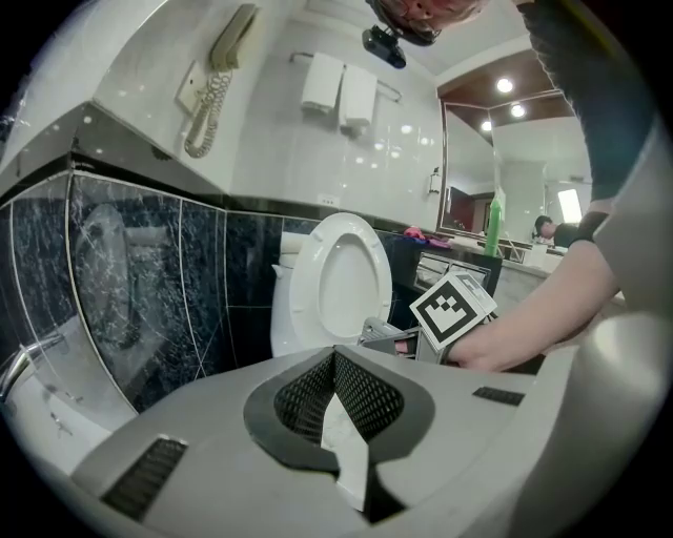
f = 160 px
- range to the spot at pixel (383, 126): 0.645 m
- depth reading for the spot at pixel (273, 201): 0.583 m
- farthest of the spot at pixel (395, 323) and the spot at pixel (430, 333): the spot at pixel (395, 323)
- spatial distance the spot at pixel (361, 137) to the spot at pixel (430, 333): 0.833 m
